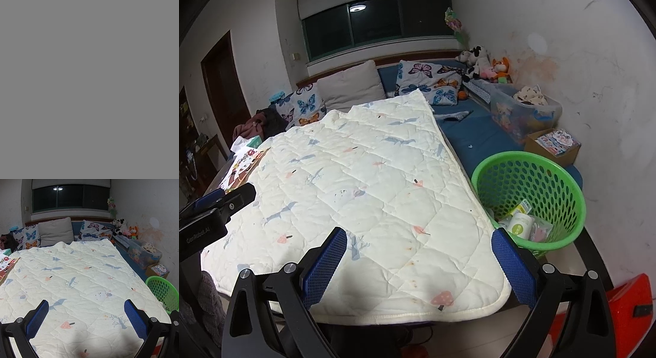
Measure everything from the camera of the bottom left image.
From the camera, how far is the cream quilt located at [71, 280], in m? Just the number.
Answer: 0.355
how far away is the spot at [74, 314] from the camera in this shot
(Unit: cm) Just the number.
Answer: 24.0
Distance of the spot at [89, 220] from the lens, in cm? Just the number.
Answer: 183.5
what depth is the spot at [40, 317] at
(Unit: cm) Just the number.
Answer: 7.3
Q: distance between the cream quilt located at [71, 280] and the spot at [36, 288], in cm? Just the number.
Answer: 13.8
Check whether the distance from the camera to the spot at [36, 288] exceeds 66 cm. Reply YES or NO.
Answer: NO
